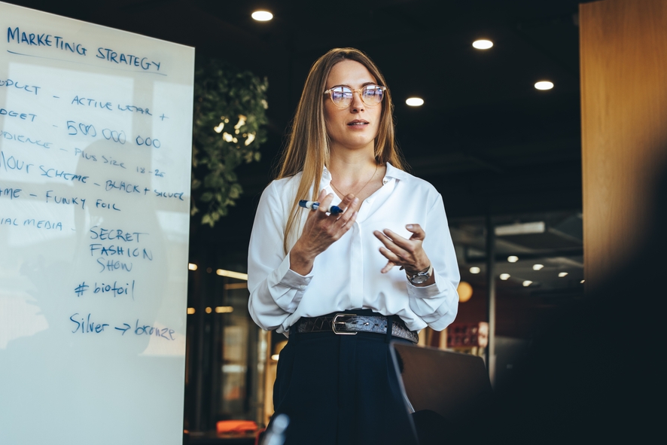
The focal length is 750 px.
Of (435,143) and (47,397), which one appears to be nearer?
(47,397)

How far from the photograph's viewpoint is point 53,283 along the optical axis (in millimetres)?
2101

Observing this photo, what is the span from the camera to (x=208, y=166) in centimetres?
420

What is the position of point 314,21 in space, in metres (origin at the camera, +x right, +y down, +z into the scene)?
(-0.12, -1.21, 4.57)

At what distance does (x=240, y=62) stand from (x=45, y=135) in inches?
113

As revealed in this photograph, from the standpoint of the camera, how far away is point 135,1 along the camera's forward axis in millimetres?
4246

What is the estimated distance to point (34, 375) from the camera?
2.04 metres

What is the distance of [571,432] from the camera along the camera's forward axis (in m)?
0.61

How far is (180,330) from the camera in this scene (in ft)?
7.61

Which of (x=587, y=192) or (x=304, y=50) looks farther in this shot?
(x=304, y=50)

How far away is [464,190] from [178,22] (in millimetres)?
4047

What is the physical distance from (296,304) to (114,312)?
771 millimetres

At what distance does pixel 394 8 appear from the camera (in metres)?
4.64

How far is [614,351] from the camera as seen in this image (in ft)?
1.97

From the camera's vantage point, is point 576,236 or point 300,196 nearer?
point 300,196

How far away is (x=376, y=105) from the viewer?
1849mm

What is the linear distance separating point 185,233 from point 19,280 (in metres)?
0.51

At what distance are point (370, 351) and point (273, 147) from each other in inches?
234

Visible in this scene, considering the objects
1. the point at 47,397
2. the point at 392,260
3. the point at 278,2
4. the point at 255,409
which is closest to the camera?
the point at 392,260

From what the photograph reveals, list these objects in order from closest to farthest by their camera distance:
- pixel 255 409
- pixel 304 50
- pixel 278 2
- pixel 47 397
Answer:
pixel 47 397 < pixel 278 2 < pixel 304 50 < pixel 255 409

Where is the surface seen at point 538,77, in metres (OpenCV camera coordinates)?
(1.39, -0.98, 5.14)

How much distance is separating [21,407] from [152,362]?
388 mm

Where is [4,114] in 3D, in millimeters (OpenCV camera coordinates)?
(-903, -298, 2085)
